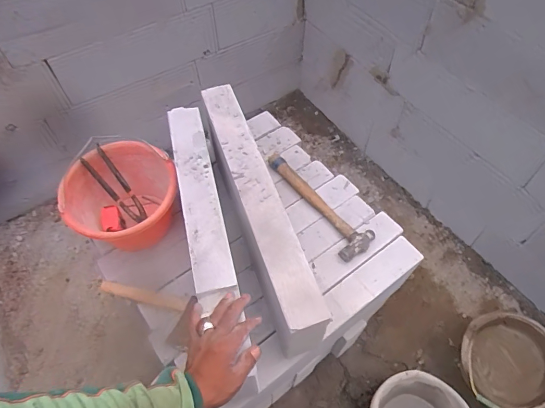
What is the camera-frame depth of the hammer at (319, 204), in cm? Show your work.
Edges: (268, 161), (369, 244)
True size across the line of sight ~ 32.2 cm
Apparent size = sqrt((369 - 268)**2 + (244 - 161)**2) = 131 px
Focal length ~ 400 px
Depth = focal length * true size / apparent size = 400 * 32.2 / 131 = 98.3 cm
